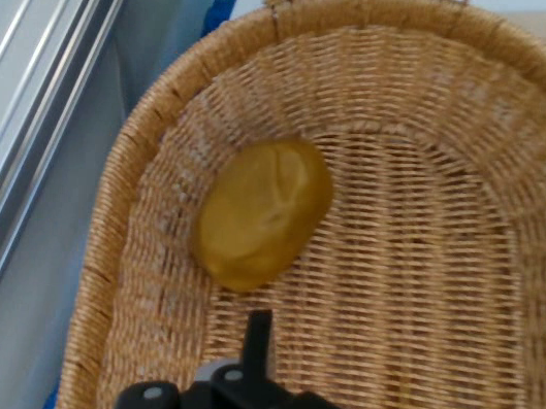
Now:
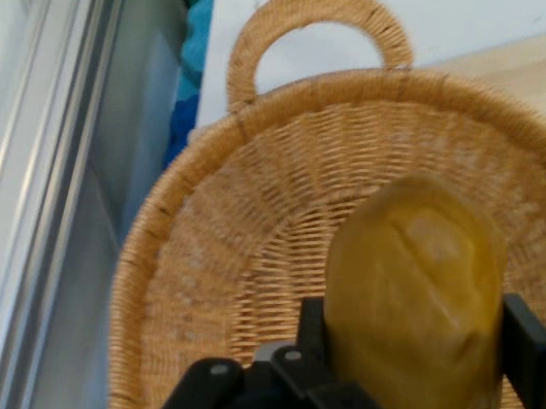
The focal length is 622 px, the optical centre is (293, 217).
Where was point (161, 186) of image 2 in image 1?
[178, 66]
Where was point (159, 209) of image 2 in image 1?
[171, 90]
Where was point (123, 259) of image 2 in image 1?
[123, 132]
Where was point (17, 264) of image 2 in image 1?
[18, 119]
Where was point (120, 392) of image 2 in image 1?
[95, 266]
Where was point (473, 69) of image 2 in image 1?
[533, 26]
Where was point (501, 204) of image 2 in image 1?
[526, 173]
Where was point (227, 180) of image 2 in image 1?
[249, 80]
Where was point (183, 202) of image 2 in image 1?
[198, 90]
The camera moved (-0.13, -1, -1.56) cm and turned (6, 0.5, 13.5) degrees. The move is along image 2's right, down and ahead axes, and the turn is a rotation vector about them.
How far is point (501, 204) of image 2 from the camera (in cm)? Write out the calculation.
Same point in image 1: (526, 173)
Lens distortion: small
With the camera's turn undone = (526, 173) rotated by (-6, -0.5, -13.5) degrees = (509, 186)
Disparity in y = 186 − 204 = -18 px
Pixels from centre = 186 − 217 = -31 px
Depth = (focal length × move down − pixels from centre × move ahead) ÷ disparity = (622 × (-1) − (-31) × (-1.56)) ÷ (-18) = (-622 − 48.36) ÷ (-18) = -670.36 ÷ (-18) = 37.2 cm
